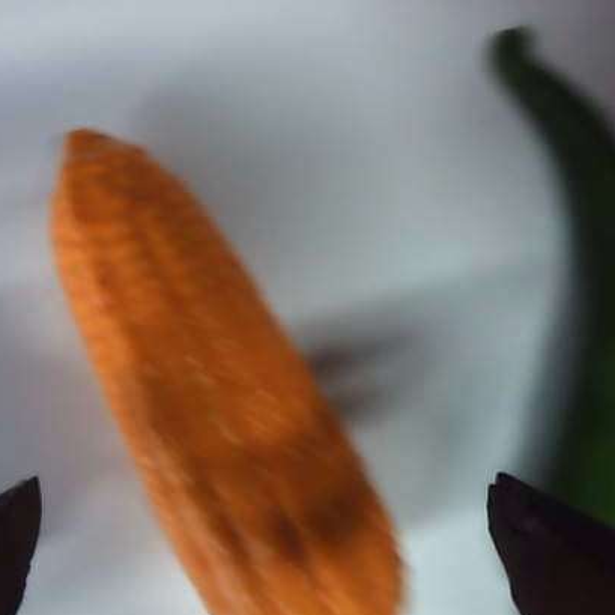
1. Figure out whether the cucumber at pixel [609, 331] lies left or right of the hand.
right
2. How far off are the gripper fingertips from the corn at pixel [227, 436] (cm)?
1.5
3. By how much should the gripper move forward to bring its tips level with the cucumber at pixel [609, 331] (cm)?
6.6
4. Up or down in the image to point at the cucumber at pixel [609, 331]?
up
